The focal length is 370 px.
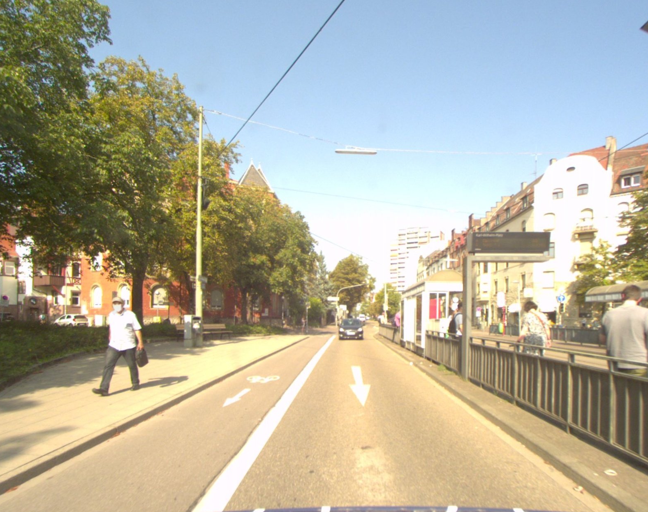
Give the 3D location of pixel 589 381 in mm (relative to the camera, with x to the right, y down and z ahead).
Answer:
(2779, 1305, 3718)

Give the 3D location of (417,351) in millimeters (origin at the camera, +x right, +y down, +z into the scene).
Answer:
(3423, 3492, 13211)

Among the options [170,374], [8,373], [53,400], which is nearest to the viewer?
[53,400]

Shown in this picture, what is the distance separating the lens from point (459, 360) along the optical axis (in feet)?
26.8

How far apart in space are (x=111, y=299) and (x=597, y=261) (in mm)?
50198

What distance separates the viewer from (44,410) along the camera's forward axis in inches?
219

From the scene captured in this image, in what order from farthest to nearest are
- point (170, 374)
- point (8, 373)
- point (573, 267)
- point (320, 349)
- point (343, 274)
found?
1. point (343, 274)
2. point (573, 267)
3. point (320, 349)
4. point (170, 374)
5. point (8, 373)

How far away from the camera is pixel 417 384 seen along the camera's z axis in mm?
8594

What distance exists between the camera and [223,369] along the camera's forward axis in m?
10.4

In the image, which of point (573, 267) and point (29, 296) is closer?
point (573, 267)

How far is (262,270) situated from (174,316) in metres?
16.1

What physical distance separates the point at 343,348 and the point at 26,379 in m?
13.1

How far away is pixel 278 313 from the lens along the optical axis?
4999 centimetres

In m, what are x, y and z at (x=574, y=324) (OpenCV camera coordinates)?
(28.60, 7.90, 41.78)

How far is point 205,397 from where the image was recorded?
742 cm

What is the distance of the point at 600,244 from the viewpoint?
4185cm

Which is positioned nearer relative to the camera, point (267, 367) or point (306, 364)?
point (267, 367)

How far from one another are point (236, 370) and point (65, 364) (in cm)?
447

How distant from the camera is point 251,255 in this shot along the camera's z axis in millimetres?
27596

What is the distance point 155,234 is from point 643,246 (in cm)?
3315

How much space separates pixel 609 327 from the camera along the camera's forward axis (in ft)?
13.2

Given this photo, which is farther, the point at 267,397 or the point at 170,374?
the point at 170,374

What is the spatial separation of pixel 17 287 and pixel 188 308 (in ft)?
90.8
